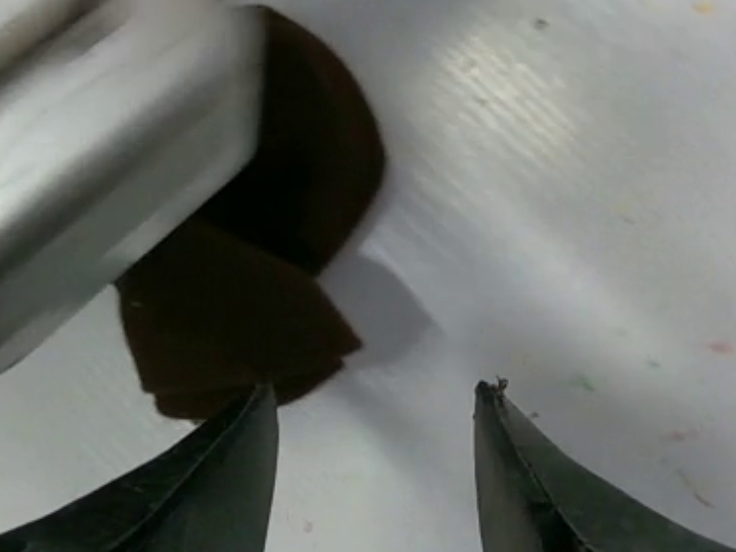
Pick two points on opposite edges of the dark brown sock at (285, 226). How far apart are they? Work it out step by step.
Actual span ≈ 10.4 cm
Opposite edges: (183, 416), (359, 90)
Span in the image = √((359 − 183)² + (416 − 90)²) = 370 px
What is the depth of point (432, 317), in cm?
23.0
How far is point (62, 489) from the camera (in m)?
0.26
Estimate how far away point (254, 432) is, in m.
0.13
